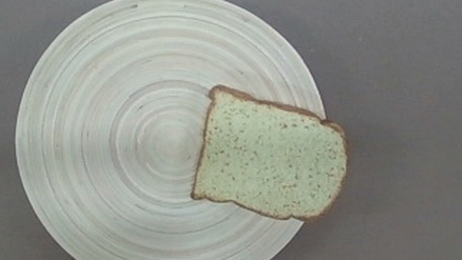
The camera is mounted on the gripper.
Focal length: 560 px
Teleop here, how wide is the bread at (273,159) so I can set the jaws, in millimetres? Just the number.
140
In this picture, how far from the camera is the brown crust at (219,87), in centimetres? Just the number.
53.4
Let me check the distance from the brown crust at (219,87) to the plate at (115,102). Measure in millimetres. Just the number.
104
